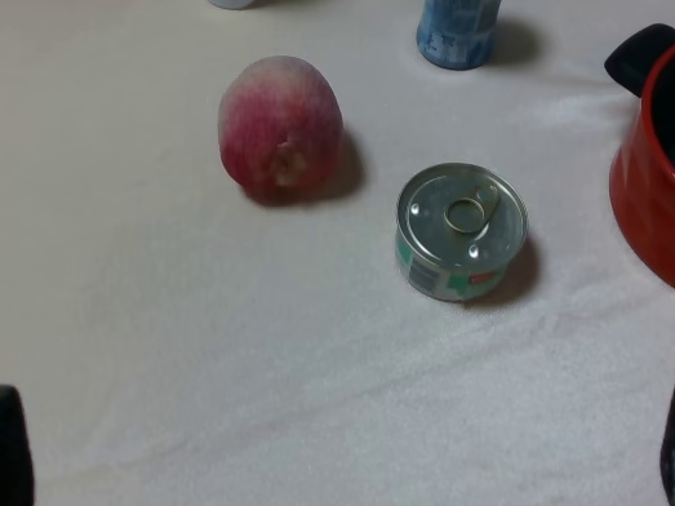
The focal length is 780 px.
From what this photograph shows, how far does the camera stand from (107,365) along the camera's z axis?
15.54 inches

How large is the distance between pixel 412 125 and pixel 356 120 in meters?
0.03

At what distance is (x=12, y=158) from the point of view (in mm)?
461

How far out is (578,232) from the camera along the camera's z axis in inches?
17.56

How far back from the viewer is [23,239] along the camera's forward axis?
16.99 inches

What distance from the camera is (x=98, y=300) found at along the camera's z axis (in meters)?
0.41

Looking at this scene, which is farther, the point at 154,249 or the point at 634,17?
the point at 634,17

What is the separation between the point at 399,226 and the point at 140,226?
0.483ft

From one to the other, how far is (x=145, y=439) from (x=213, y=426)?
0.107ft

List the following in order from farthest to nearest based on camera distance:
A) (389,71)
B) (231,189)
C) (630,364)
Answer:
(389,71) > (231,189) > (630,364)

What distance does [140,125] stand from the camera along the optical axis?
477 mm

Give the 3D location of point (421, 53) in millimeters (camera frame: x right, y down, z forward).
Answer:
(55, -131, 515)

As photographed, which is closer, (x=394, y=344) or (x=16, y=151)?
(x=394, y=344)

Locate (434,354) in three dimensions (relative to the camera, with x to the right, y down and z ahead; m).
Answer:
(0.049, 0.052, 0.404)

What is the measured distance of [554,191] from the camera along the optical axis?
0.46 meters

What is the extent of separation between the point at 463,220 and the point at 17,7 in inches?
13.49

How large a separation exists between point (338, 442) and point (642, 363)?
15.9cm

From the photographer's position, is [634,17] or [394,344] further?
[634,17]

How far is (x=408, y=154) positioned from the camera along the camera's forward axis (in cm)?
47.2

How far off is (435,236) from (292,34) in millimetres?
200

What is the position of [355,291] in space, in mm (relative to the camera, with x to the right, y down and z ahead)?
(10, 20, 422)

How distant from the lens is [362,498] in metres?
0.37

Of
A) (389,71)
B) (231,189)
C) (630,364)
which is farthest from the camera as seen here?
(389,71)
